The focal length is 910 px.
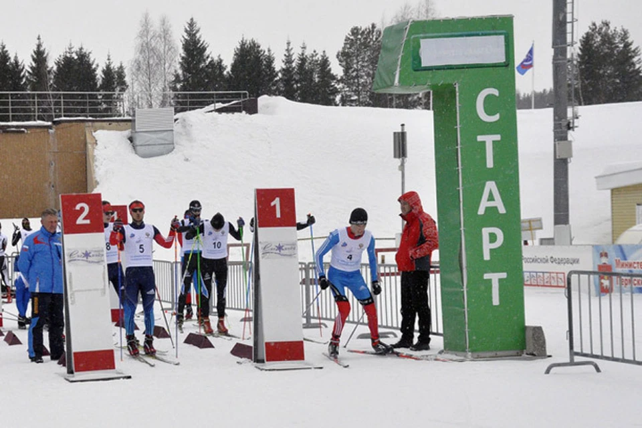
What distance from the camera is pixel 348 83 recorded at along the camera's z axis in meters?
74.2

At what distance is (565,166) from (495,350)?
10.2 metres

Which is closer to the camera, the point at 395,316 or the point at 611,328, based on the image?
the point at 611,328

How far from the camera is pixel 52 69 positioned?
67.0m

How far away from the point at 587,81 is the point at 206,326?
64358 mm

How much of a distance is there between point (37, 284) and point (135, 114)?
28111 mm

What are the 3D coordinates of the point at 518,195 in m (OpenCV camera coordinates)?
(2.38, -0.22, 11.02)

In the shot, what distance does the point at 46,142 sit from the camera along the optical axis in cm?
3856

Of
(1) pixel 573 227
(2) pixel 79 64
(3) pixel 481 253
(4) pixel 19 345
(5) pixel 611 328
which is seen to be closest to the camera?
(5) pixel 611 328

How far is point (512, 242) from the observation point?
1098 centimetres

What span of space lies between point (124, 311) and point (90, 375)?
72.9 inches

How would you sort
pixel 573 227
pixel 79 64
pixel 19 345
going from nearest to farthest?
1. pixel 19 345
2. pixel 573 227
3. pixel 79 64

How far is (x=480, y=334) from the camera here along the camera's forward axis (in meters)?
10.8

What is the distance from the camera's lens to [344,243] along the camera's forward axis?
36.9 ft

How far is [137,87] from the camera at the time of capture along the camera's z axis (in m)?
71.8

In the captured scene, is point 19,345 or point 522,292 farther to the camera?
point 19,345

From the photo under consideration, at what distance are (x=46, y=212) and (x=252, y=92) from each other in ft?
173

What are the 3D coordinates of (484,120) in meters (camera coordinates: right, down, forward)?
(1.97, -1.12, 11.02)

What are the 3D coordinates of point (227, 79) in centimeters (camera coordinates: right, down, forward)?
(-670, -962, 6525)

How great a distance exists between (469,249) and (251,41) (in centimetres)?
5673

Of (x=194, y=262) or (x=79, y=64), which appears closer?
(x=194, y=262)

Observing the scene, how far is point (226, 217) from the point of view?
35.0m

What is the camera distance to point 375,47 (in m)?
75.5
